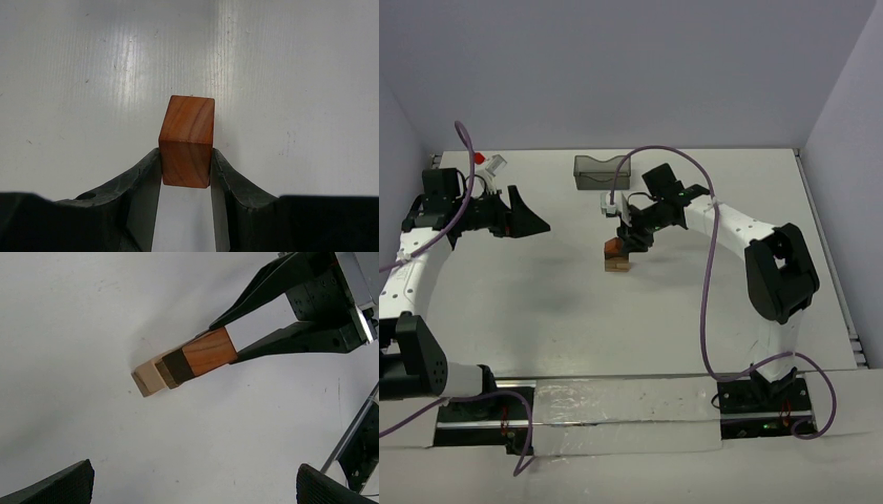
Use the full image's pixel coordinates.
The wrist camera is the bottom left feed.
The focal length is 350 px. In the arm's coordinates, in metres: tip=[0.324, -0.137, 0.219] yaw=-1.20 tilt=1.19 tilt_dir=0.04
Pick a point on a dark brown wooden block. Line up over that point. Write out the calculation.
Dark brown wooden block: at (174, 365)
Going straight down, the gripper lands at: (53, 481)
Offset right in the image: about 0.078 m
Offset up in the image: about 0.106 m
Image right, in the arm's axes = (cos(yaw), sin(yaw)) = (cos(-1.20), sin(-1.20)) = (0.362, -0.932)
Image up, in the arm's axes = (-sin(yaw), cos(yaw)) = (0.932, 0.362)
Move = offset right * image right + offset up * image up = 0.078 * (0.362, -0.932) + 0.106 * (0.932, 0.362) = (0.127, -0.034) m
New position = tip + move = (0.324, -0.137) + (0.127, -0.034) = (0.451, -0.171) m
Length of the move = sqrt(0.127^2 + (-0.034)^2) = 0.131 m
Already lined up (within 0.02 m)? 0.131 >= 0.02, so no
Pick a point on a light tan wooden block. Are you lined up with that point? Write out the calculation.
Light tan wooden block: at (149, 377)
Going straight down, the gripper lands at: (53, 481)
Offset right in the image: about 0.076 m
Offset up in the image: about 0.105 m
Image right, in the arm's axes = (cos(yaw), sin(yaw)) = (cos(-1.20), sin(-1.20)) = (0.362, -0.932)
Image up, in the arm's axes = (-sin(yaw), cos(yaw)) = (0.932, 0.362)
Move = offset right * image right + offset up * image up = 0.076 * (0.362, -0.932) + 0.105 * (0.932, 0.362) = (0.125, -0.033) m
New position = tip + move = (0.324, -0.137) + (0.125, -0.033) = (0.449, -0.170) m
Length of the move = sqrt(0.125^2 + (-0.033)^2) = 0.129 m
Lined up (within 0.02 m)? 0.129 >= 0.02, so no
